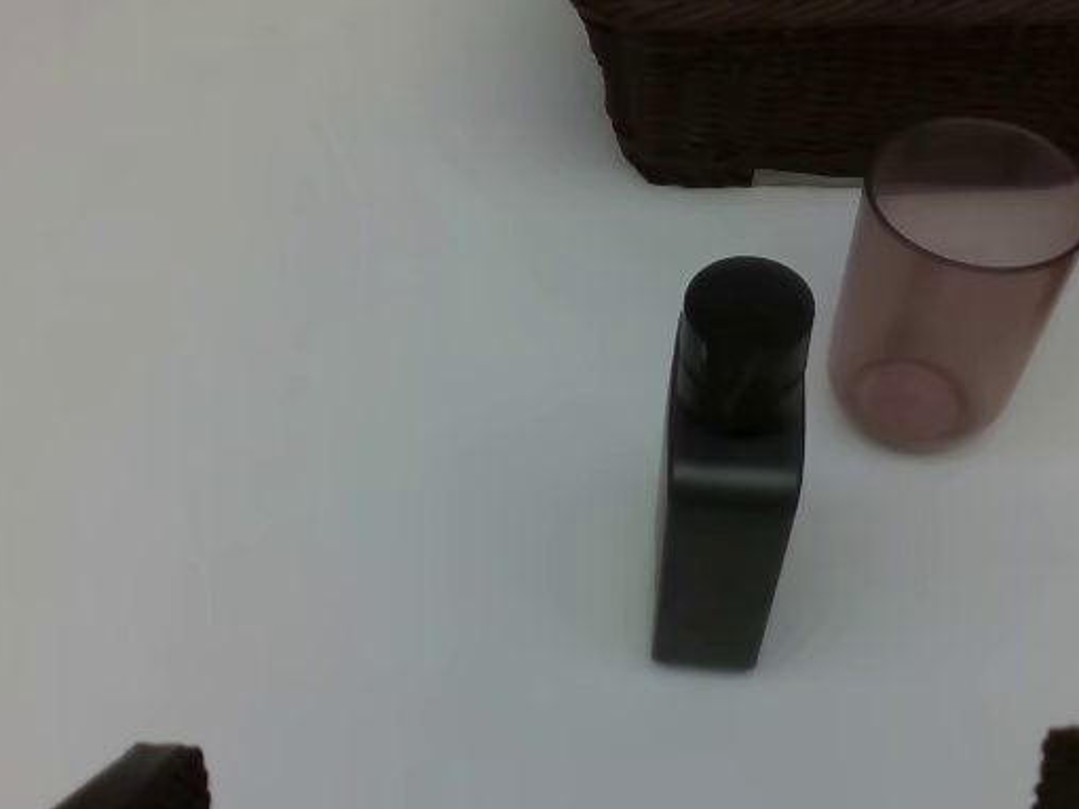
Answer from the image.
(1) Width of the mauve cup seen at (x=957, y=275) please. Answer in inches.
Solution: roughly 2.5 inches
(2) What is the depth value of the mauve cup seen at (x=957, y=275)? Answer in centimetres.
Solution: roughly 36.1 centimetres
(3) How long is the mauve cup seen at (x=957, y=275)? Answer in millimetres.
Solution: roughly 108 millimetres
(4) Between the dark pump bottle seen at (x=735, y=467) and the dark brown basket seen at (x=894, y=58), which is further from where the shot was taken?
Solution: the dark brown basket
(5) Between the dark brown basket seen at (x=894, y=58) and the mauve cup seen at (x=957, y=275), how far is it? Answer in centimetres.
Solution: roughly 12.0 centimetres
